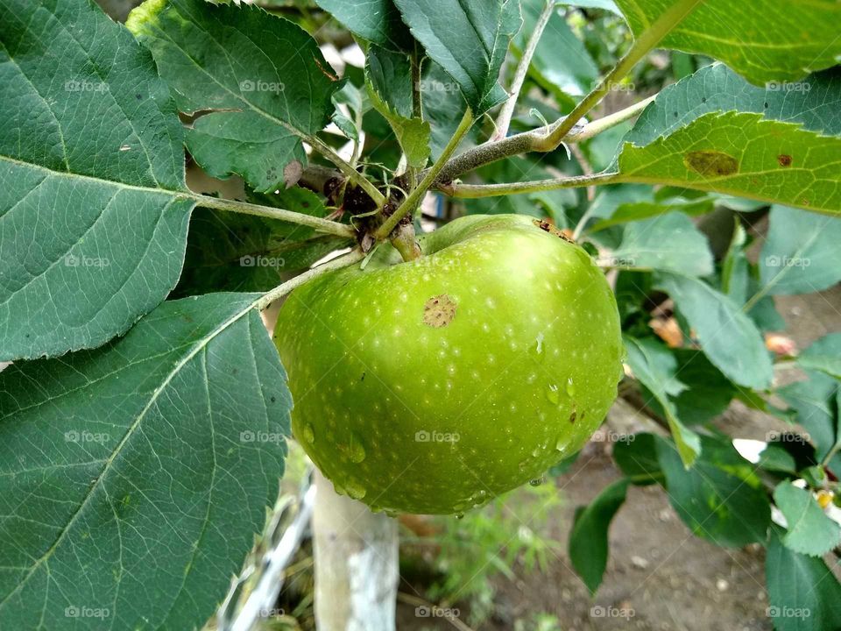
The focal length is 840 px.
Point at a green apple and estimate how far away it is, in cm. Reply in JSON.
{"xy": [451, 365], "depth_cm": 15.9}
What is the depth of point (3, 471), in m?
0.148
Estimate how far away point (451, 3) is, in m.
0.162
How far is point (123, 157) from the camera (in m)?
0.162
